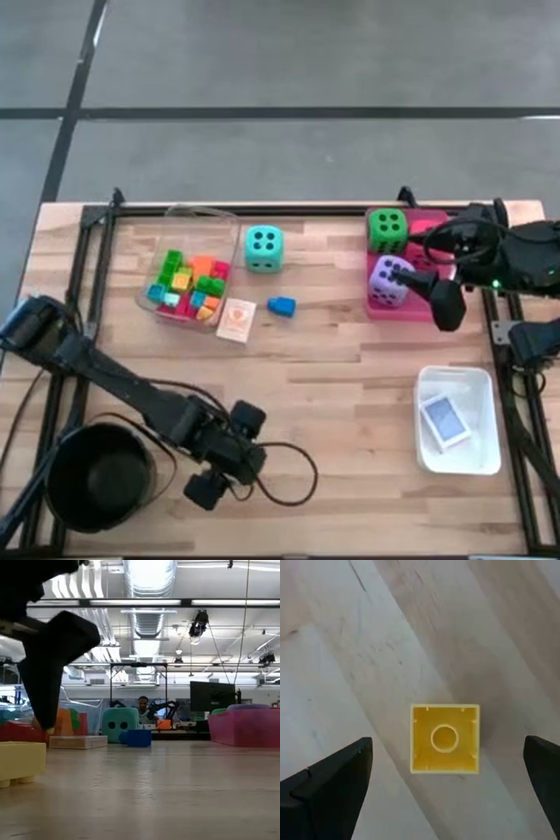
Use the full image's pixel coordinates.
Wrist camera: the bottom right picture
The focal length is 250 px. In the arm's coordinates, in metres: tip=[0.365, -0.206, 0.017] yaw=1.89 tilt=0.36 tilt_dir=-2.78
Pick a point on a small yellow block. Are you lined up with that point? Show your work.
Small yellow block: at (445, 738)
Where the gripper would land: (448, 743)
Gap right in the image ≈ -0.002 m
Gap up in the image ≈ 0.002 m
Image right, in the arm's axes = (cos(yaw), sin(yaw)) = (cos(1.89), sin(1.89)) = (-0.314, 0.949)
Image up, in the arm's axes = (-sin(yaw), cos(yaw)) = (-0.949, -0.314)
Move = gap right × image right + gap up × image up = -0.002 × (-0.314, 0.949) + 0.002 × (-0.949, -0.314) = (-0.001, -0.003) m
Target = tip + move = (0.365, -0.206) + (-0.001, -0.003) = (0.364, -0.209) m
Distance to move = √((-0.001)² + (-0.003)²) = 0.003 m
Lined up (within 0.02 m)? 0.003 < 0.02, so yes
